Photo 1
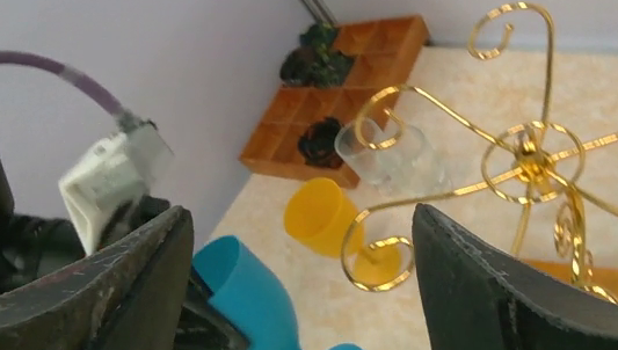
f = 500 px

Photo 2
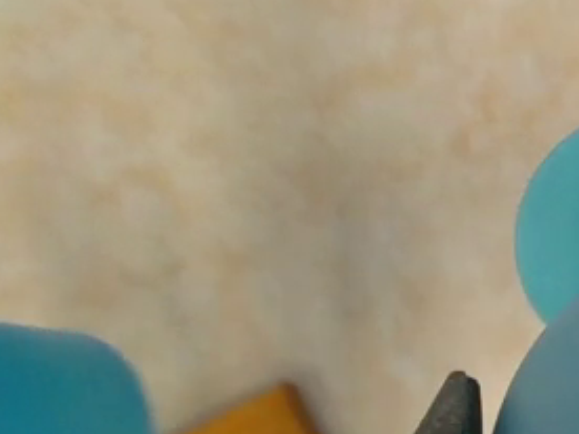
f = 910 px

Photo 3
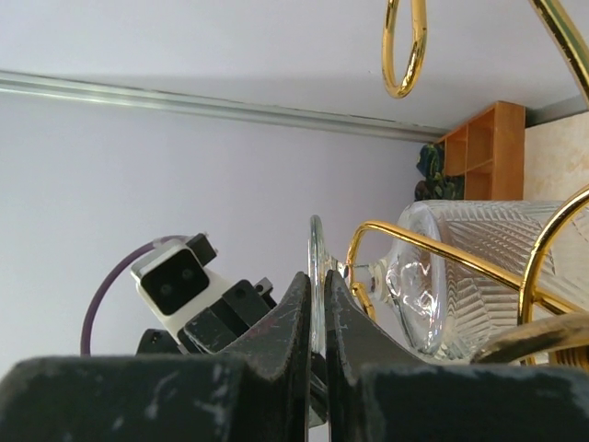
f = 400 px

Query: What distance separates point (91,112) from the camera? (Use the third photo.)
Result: 31 inches.
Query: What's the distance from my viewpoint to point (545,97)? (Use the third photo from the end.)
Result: 27 inches.
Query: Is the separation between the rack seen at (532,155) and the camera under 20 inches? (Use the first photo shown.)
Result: Yes.
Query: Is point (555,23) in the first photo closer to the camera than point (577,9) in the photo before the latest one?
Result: No.
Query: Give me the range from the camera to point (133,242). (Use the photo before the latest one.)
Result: 22 inches.
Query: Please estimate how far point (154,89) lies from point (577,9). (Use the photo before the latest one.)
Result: 10 inches.
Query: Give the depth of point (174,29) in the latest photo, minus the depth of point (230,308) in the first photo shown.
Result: 5 inches.
